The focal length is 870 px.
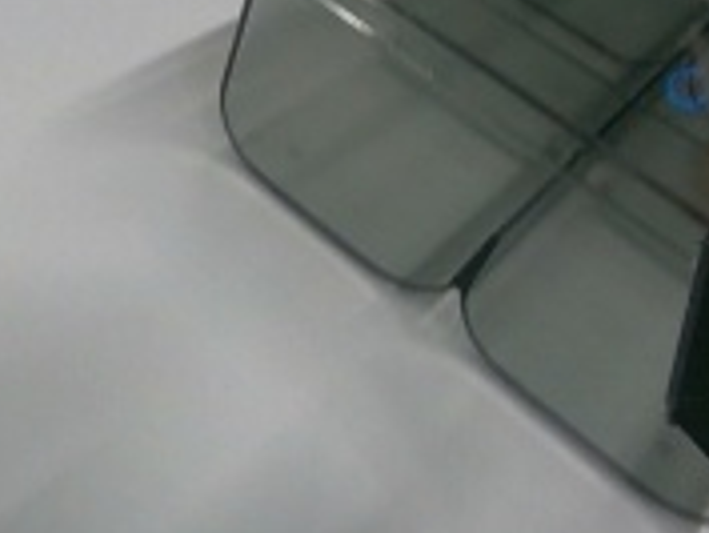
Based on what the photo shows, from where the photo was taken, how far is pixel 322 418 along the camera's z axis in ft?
0.49

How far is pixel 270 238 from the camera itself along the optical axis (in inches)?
6.61

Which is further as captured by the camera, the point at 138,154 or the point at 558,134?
the point at 138,154

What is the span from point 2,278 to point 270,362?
0.05 metres

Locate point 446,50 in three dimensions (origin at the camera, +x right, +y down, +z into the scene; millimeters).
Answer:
(14, -34, 140)

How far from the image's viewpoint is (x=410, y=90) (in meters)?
0.14

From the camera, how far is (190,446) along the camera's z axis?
135 mm

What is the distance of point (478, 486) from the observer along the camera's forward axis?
5.95 inches

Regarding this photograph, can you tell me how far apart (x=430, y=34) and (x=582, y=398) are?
2.80 inches

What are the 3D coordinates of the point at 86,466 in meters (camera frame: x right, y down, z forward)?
(-0.040, 0.030, 0.127)

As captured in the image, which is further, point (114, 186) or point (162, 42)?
point (162, 42)

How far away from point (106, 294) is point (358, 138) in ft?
0.17

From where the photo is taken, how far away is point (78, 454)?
128 millimetres

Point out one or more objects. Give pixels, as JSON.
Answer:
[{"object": "tiny blue ring", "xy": [690, 90]}]

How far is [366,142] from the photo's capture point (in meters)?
0.15

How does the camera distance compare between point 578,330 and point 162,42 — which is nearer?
point 578,330

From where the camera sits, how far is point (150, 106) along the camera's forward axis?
179 mm

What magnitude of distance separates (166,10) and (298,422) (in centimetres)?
11.0
